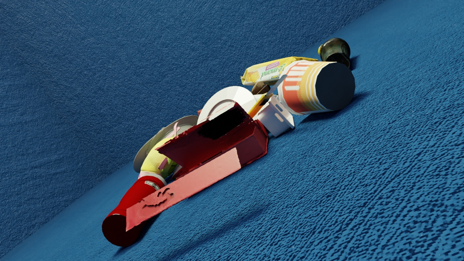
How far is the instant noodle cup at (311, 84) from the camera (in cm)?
70.0
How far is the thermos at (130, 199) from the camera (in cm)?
76.2
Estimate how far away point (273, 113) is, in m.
0.767
